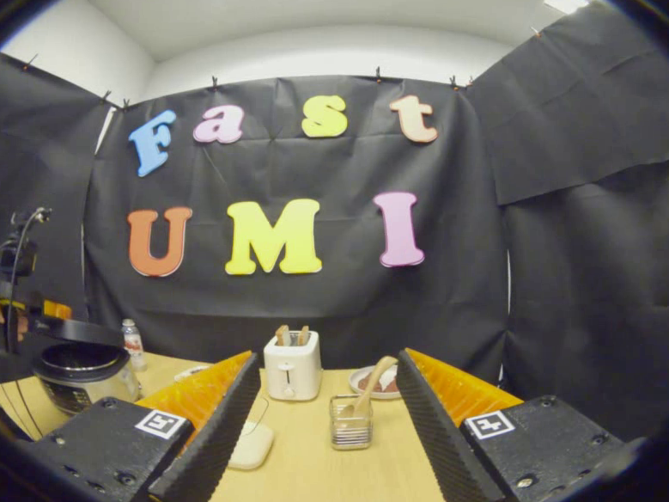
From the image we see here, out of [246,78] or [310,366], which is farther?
[246,78]

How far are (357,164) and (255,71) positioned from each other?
32.17 inches

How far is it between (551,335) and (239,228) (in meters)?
1.223

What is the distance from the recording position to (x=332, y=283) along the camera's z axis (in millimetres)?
964

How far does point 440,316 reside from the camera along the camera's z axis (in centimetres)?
96.5

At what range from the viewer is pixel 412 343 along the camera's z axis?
37.73 inches

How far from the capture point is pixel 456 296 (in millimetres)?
969

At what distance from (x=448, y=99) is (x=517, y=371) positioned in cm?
140.0

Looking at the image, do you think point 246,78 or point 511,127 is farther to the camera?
point 246,78

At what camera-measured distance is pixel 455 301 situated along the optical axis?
0.967m

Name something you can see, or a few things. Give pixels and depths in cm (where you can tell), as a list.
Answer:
- chopstick holder (350, 431): 38.8 cm
- toaster (292, 365): 59.3 cm
- wooden spoon (371, 380): 45.8 cm
- rice cooker (83, 373)

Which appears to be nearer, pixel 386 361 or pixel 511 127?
pixel 386 361

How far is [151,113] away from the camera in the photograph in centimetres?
98.4

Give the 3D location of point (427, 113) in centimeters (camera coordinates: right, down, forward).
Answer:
(42.3, -70.0, 105.4)

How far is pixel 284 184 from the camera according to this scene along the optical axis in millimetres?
1017

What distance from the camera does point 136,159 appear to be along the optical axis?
965 millimetres

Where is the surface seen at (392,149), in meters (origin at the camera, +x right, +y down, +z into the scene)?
(0.236, -0.457, 1.027)

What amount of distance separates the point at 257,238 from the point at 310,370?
1.903ft
